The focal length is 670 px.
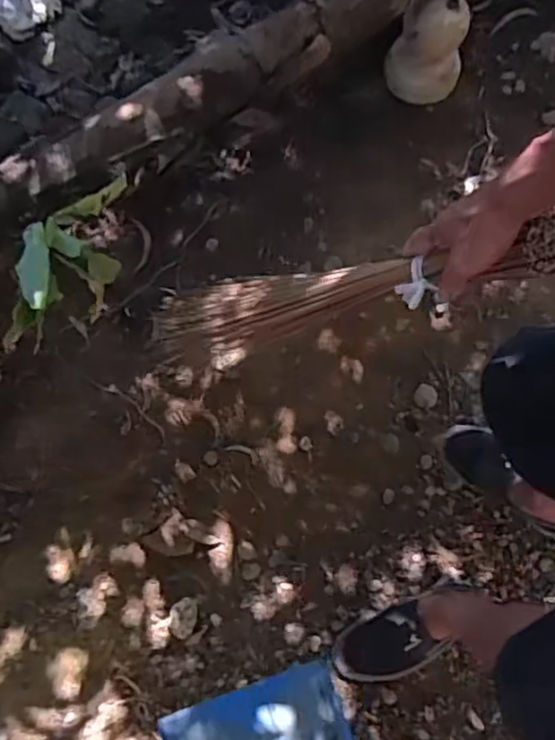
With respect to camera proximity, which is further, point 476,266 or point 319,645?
point 319,645

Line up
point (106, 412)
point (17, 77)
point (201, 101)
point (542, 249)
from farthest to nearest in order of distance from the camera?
point (17, 77) > point (106, 412) > point (201, 101) > point (542, 249)

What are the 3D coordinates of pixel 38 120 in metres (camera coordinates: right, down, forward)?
(-0.487, -0.503, 1.383)

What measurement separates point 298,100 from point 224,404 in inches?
26.25

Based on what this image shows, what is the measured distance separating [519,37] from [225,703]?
143.1 cm

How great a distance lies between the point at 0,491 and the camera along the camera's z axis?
118.6cm

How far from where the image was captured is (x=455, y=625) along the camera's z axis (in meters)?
1.027

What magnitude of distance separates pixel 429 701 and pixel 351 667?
142 millimetres

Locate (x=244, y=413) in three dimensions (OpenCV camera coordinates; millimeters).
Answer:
(-63, 83, 1258)

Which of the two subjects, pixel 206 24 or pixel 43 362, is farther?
pixel 206 24

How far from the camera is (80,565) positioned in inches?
45.19

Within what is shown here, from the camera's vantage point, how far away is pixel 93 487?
1189mm

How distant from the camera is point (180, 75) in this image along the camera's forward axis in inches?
44.11

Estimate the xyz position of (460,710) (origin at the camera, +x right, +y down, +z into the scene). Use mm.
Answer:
(305, 569, 1092)

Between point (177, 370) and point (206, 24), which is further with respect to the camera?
point (206, 24)

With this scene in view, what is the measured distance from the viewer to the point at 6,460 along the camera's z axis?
3.940 feet

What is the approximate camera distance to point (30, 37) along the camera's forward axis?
141.7 cm

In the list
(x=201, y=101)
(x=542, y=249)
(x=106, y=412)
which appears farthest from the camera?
(x=106, y=412)

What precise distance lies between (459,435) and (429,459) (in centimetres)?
8.2

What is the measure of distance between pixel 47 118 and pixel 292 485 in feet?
2.924

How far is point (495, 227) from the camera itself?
1.946 feet

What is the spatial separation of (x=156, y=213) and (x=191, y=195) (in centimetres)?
8.0

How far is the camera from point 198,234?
135.9 centimetres
